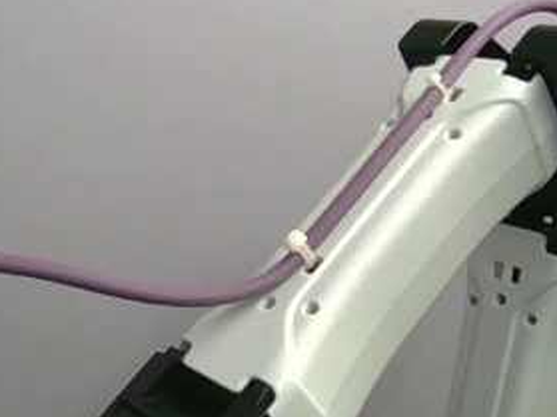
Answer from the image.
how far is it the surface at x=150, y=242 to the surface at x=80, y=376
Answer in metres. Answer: I get 0.152 m.
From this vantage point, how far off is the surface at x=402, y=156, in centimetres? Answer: It's 35.3 cm away.
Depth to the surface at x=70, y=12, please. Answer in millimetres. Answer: About 772 mm from the camera.
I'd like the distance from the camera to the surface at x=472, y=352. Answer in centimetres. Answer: Around 44.1 cm.
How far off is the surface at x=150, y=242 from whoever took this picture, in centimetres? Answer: Depth: 79.7 cm.
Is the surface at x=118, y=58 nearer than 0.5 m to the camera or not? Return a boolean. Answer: false
